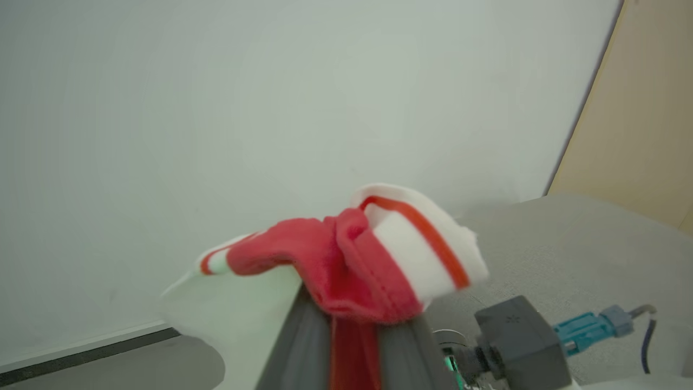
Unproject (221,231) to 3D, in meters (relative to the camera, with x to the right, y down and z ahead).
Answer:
(-0.317, 0.061, 0.663)

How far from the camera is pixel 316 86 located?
0.640m

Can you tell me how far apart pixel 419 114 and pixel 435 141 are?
132 millimetres

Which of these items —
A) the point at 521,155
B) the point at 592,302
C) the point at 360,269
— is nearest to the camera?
the point at 360,269

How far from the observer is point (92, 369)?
609mm

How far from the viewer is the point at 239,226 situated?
2.244 ft

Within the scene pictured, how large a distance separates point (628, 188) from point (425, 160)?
3.469 ft

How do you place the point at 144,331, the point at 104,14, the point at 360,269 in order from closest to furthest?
1. the point at 360,269
2. the point at 104,14
3. the point at 144,331

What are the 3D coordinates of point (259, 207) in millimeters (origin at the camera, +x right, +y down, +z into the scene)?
(-230, 2, 690)

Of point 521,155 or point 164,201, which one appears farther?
point 521,155

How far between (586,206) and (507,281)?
573 millimetres

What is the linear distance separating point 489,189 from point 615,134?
2.231 feet

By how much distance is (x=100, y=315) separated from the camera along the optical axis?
23.23 inches

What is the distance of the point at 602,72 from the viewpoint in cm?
119.2

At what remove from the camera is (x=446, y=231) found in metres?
0.070

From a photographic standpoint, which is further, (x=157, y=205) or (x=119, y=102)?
(x=157, y=205)

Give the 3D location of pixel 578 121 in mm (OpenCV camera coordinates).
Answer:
(1205, -446, 1327)

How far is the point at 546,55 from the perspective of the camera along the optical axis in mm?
1024

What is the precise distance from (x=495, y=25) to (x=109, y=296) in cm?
133.3

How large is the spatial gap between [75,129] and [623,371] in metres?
0.997

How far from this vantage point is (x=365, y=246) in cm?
7.1

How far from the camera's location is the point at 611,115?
3.932 ft

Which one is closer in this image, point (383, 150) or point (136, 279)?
point (136, 279)
